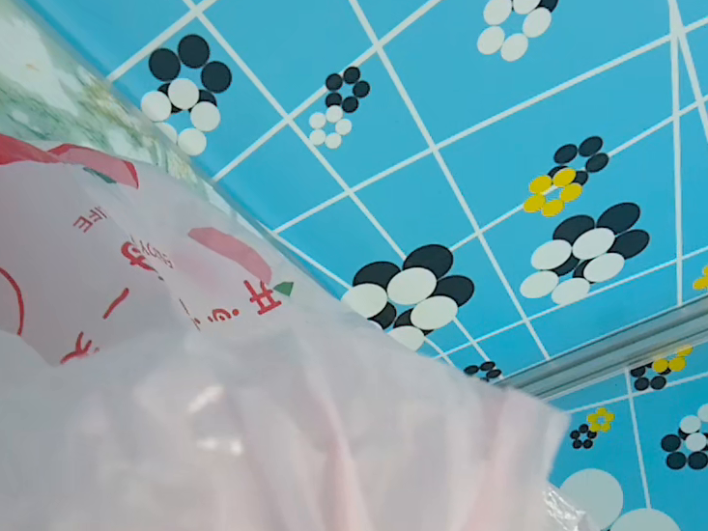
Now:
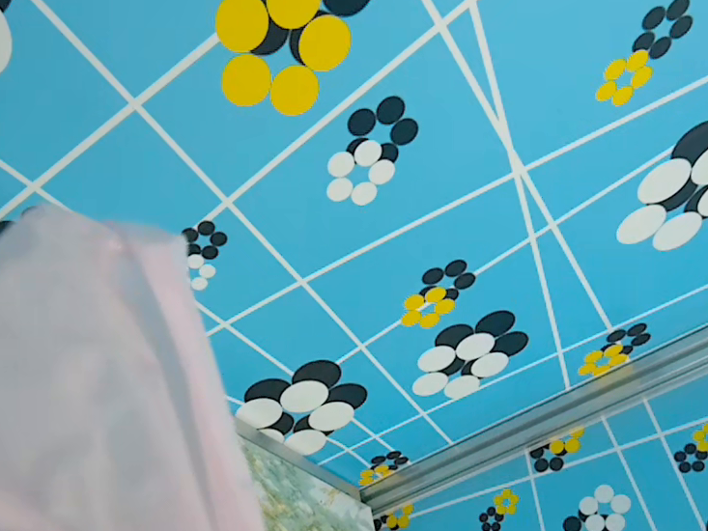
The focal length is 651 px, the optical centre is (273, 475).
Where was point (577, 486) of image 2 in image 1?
[679, 404]
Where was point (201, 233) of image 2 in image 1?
[345, 80]
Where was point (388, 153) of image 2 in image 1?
[548, 0]
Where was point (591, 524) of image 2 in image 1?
[692, 442]
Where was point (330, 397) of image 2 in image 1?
[437, 289]
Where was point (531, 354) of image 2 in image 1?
[648, 259]
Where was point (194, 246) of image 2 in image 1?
[339, 100]
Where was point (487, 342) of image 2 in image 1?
[606, 239]
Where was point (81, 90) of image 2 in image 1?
out of view
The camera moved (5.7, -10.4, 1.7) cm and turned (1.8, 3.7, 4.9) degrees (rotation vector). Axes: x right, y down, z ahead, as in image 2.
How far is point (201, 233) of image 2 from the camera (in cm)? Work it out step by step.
Same point in image 1: (345, 80)
Lens distortion: small, but non-square pixels can throw off triangulation
Depth by eye ≈ 52.4 cm
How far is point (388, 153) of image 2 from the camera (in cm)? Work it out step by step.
Same point in image 1: (548, 0)
Lens distortion: small, but non-square pixels can throw off triangulation
Depth by eye ≈ 49.0 cm
